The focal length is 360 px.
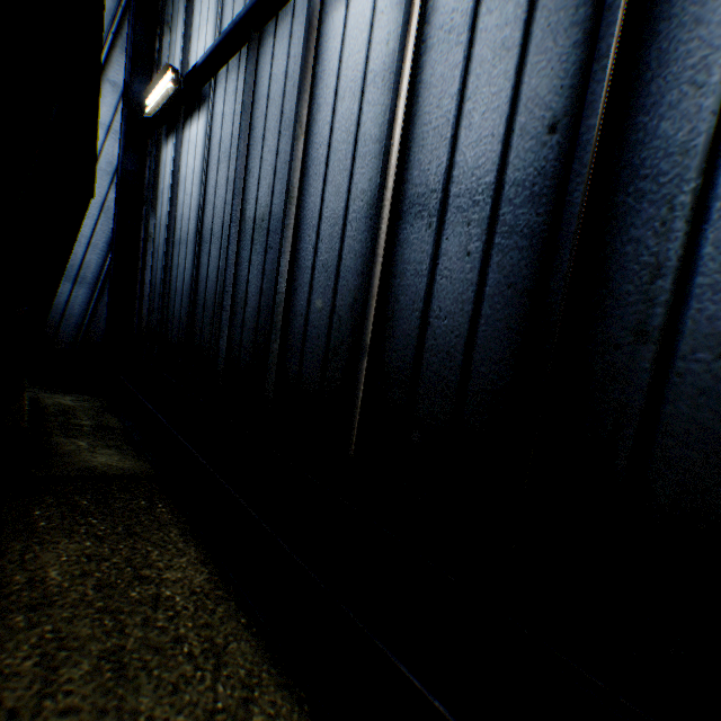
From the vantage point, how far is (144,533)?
12.0 ft

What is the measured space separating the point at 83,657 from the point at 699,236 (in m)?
4.05

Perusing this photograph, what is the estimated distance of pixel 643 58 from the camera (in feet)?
5.79

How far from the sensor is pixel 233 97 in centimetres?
521

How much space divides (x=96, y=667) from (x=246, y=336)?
3339 millimetres

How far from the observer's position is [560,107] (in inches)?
80.0

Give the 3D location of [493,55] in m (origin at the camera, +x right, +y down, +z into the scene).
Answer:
(0.86, -1.97, 2.33)

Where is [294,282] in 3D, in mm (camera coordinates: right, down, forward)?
(-718, -853, 3928)

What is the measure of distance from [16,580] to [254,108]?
5463 mm

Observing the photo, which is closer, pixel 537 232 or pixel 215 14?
pixel 537 232

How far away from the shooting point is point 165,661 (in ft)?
7.75

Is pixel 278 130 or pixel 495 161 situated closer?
pixel 495 161

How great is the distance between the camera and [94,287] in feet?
27.5

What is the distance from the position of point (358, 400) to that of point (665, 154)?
2.40 m

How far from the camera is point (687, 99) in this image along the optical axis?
1642 millimetres

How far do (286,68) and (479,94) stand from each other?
9.55ft

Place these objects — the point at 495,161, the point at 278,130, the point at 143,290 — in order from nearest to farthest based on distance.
1. the point at 495,161
2. the point at 278,130
3. the point at 143,290

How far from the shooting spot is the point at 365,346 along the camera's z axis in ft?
9.93

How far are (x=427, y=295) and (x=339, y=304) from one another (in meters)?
1.00

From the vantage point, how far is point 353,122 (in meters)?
3.31

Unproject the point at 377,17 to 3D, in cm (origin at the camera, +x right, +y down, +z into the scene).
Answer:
(15, -296, 311)

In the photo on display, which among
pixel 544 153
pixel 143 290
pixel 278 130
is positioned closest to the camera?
pixel 544 153

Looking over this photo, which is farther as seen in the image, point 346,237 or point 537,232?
point 346,237
